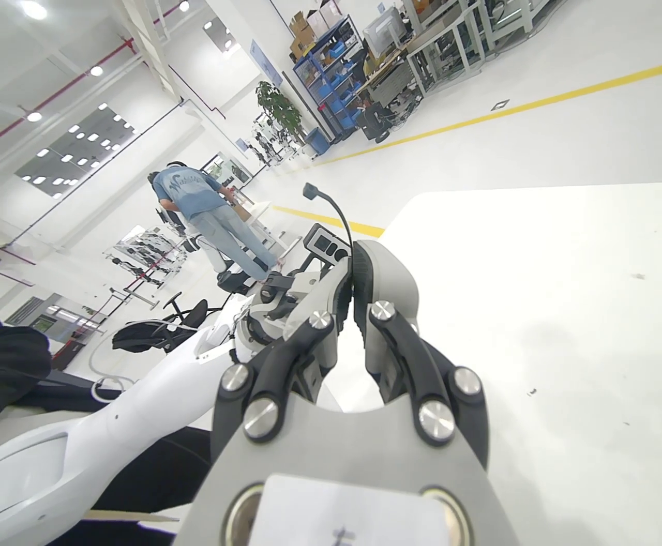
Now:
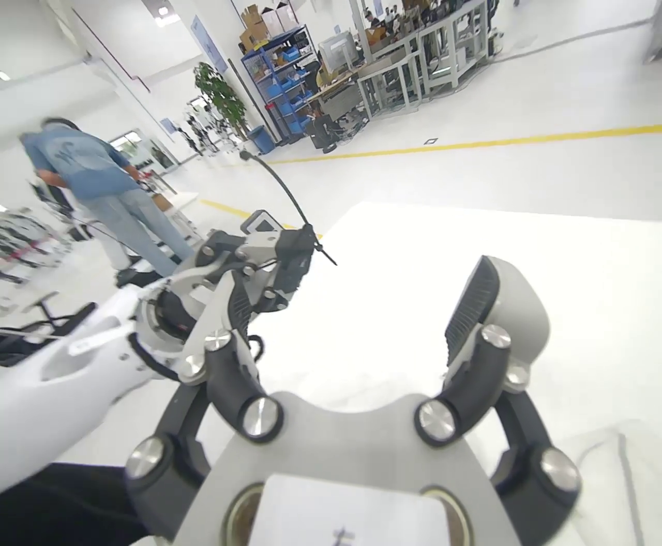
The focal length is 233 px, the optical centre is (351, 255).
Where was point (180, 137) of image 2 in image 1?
[251, 153]
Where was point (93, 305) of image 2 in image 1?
[205, 301]
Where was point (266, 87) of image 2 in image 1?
[316, 89]
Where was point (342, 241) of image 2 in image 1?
[400, 238]
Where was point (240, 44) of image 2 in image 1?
[291, 54]
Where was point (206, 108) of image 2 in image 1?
[268, 123]
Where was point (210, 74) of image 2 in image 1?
[269, 90]
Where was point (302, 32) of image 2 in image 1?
[346, 23]
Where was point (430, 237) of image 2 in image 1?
[503, 227]
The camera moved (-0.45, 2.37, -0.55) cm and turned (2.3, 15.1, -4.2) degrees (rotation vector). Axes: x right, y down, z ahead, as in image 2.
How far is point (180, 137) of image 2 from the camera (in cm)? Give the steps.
Match in image 1: (251, 153)
Lens distortion: small
With the camera's turn undone = (251, 153) rotated by (-2.3, -15.1, 4.2) degrees = (179, 138)
Shift in x = 179 - 180 = -1 px, too small to triangulate
Depth ~ 572.0 cm
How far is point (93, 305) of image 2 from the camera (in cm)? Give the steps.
Match in image 1: (205, 301)
Lens distortion: small
With the camera's turn undone = (205, 301) rotated by (-2.3, -15.1, 4.2) degrees = (93, 307)
Shift in y = 307 - 305 = 2 px, too small to triangulate
Depth ~ 189.8 cm
